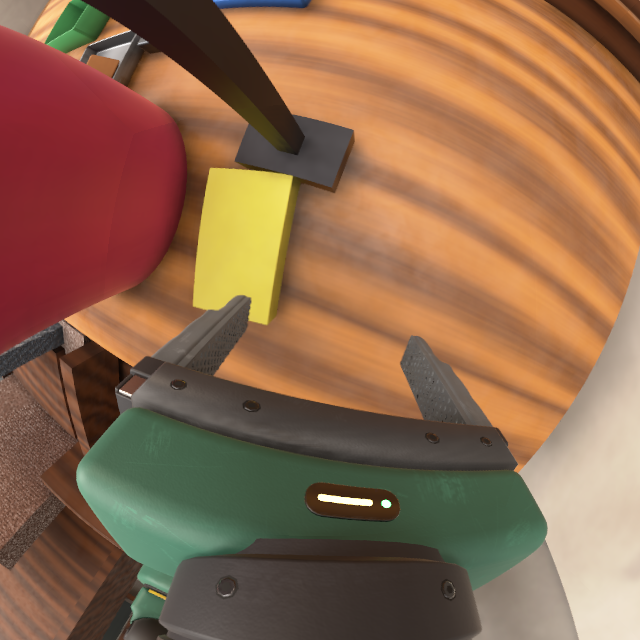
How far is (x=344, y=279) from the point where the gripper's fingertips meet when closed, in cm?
11.2

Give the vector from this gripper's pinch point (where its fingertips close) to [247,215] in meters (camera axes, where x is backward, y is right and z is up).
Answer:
(-0.059, -0.076, 0.108)

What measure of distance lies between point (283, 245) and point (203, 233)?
8.5cm

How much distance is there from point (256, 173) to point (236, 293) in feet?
0.40

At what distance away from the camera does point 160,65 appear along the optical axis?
0.722 feet

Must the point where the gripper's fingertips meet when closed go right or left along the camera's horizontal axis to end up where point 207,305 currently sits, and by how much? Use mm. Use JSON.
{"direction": "left", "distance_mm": 127}

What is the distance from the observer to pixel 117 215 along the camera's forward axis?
17.9 centimetres

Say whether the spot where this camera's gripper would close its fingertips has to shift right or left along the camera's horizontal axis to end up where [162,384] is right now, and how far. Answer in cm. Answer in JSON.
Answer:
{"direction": "left", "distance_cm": 4.8}

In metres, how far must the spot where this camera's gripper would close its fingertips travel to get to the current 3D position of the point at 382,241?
0.13

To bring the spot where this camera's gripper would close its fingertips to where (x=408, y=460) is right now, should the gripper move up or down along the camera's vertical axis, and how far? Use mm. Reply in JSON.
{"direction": "down", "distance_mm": 26}

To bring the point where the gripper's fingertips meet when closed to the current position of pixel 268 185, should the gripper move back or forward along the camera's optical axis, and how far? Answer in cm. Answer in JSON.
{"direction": "forward", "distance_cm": 4.8}

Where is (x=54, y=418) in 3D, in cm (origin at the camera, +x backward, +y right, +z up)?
(-68.4, -106.4, -39.5)

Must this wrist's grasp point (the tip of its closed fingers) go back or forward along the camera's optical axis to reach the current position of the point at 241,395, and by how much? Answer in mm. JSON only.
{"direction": "back", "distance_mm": 117}

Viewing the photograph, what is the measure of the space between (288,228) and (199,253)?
9.7cm

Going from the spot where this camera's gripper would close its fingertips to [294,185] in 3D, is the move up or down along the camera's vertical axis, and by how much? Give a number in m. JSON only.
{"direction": "up", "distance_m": 0.137}

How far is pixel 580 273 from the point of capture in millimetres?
234

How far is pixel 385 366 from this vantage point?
30.6 cm

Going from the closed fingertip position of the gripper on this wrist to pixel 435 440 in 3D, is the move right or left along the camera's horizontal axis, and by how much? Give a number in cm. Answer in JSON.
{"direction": "right", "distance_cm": 2.6}

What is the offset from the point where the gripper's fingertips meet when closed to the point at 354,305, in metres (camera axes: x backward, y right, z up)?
(-0.105, 0.030, 0.024)

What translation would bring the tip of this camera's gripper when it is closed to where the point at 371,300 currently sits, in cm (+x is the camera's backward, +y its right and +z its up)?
(-10.0, 4.8, 2.9)
